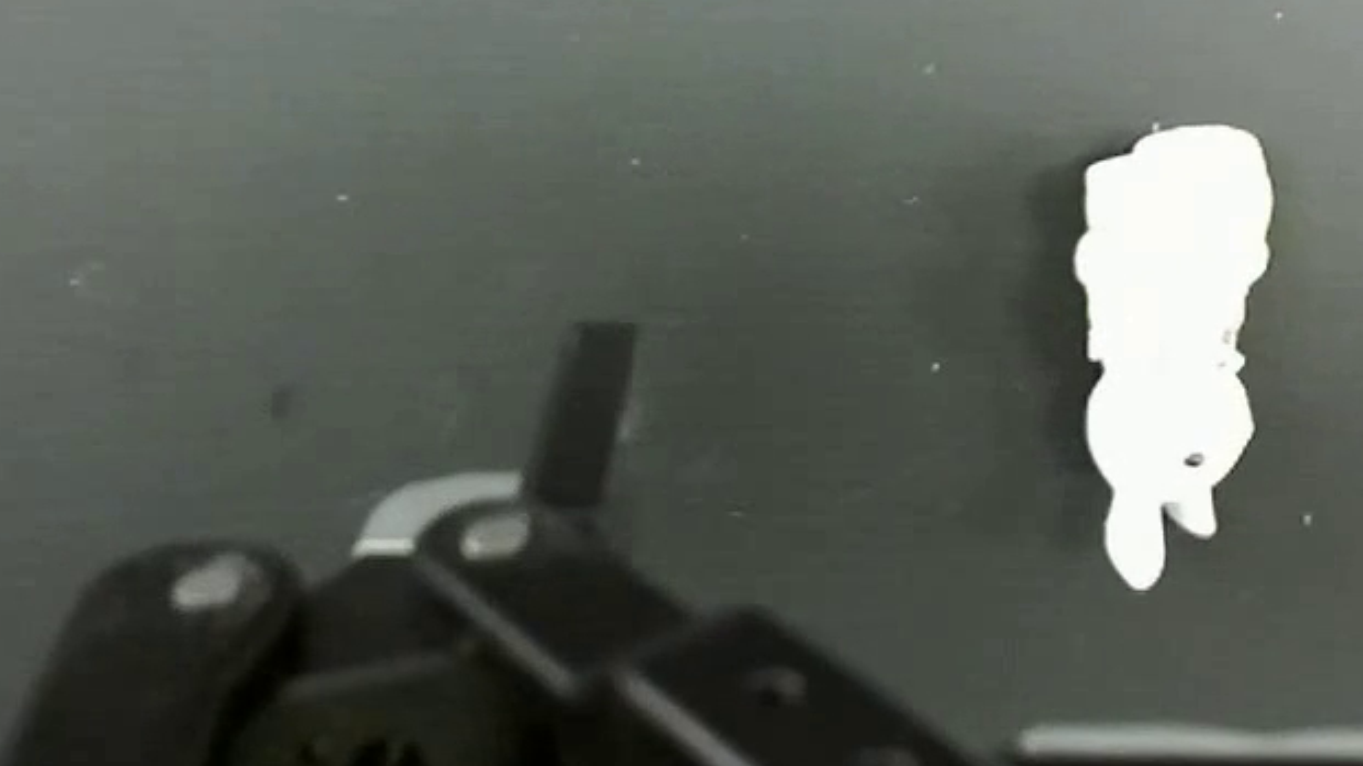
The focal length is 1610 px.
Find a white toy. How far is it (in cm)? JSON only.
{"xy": [1177, 196], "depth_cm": 32.9}
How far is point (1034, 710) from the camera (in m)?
0.390
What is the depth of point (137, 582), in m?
0.106
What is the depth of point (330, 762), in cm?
11.2
